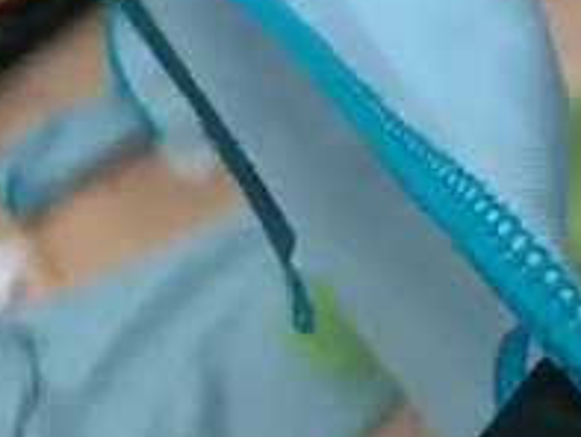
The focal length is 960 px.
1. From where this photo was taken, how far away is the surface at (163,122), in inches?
roughly 25 inches
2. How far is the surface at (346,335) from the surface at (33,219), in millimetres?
roughly 285 millimetres
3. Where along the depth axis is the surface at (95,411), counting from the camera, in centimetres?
roughly 57 centimetres
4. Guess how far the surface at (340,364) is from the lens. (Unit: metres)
roughly 0.51 metres
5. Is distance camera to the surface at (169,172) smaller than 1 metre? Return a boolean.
true
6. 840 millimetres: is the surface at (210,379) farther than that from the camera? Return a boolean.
false
